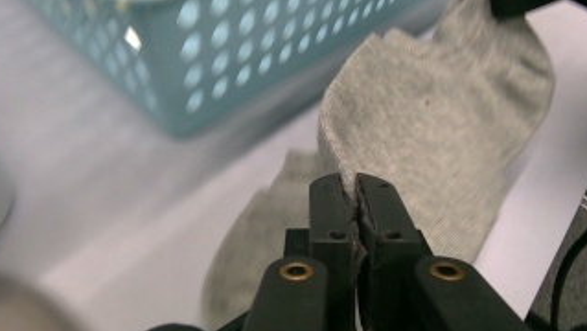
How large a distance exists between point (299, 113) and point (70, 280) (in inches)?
5.32

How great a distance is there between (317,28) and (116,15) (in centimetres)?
10.9

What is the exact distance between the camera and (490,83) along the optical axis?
0.623ft

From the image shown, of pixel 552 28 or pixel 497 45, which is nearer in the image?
pixel 497 45

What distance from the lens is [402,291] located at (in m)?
0.073

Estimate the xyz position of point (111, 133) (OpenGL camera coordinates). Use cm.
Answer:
(-8.9, 1.6, -19.9)

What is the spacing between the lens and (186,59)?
16.7 cm

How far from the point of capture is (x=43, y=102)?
207 millimetres

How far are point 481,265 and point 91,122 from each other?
0.200 metres

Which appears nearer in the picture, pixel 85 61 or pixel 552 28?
pixel 85 61

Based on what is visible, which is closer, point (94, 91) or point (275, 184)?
point (275, 184)

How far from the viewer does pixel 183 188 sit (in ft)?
0.609

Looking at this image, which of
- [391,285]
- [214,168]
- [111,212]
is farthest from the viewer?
[214,168]

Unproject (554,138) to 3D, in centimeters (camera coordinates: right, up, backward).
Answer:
(16.1, 1.6, -23.9)

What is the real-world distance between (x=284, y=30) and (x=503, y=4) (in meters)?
0.101

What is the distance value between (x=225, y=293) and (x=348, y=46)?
0.182m

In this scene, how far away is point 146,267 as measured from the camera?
0.161m

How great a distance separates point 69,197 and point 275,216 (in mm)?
90

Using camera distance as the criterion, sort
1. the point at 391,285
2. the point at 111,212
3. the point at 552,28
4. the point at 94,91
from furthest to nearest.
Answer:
the point at 552,28, the point at 94,91, the point at 111,212, the point at 391,285

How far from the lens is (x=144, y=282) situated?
0.514ft

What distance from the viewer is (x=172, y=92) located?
176 millimetres

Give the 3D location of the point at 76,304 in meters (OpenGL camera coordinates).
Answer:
(-0.081, -0.052, -0.149)

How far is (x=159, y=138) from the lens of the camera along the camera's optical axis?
0.201 meters
